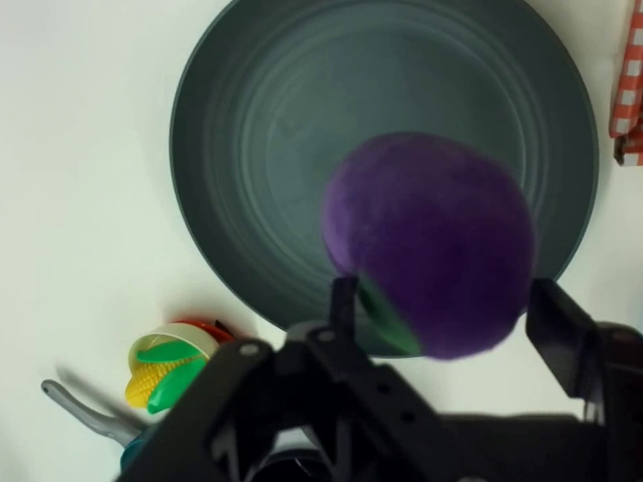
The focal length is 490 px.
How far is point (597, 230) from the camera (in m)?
0.31
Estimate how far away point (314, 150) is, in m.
0.32
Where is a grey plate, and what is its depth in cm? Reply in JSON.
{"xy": [317, 74], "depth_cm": 30.0}
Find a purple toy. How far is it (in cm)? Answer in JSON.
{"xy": [428, 231], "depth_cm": 14.4}
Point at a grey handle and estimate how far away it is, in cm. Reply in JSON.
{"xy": [103, 424], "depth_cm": 47.6}
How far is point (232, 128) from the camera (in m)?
0.32
